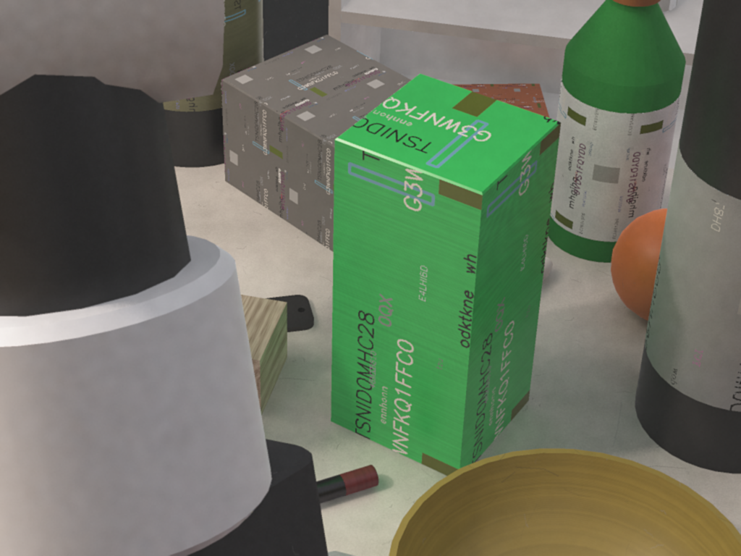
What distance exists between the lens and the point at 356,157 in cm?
67.2

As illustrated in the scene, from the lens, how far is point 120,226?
1.056 ft

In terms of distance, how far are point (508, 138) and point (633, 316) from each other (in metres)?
0.208

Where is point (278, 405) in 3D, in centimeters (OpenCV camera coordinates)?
(-4.7, 6.4, 78.4)

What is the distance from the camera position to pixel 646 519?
27.14 inches

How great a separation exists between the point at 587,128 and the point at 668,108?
4.4cm

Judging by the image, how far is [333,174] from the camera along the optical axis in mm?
856

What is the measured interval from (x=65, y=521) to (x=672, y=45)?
57.7cm

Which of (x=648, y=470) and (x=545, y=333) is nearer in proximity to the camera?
(x=648, y=470)

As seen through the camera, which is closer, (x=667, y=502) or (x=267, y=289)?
(x=667, y=502)

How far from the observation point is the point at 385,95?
88.9 cm

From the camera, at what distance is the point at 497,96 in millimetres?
2444

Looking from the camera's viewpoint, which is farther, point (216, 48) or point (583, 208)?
point (583, 208)

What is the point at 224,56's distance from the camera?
915 millimetres

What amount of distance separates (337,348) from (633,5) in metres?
0.241

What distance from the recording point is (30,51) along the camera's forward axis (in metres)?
0.303

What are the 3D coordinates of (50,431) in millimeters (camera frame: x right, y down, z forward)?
(-66, 32, 319)
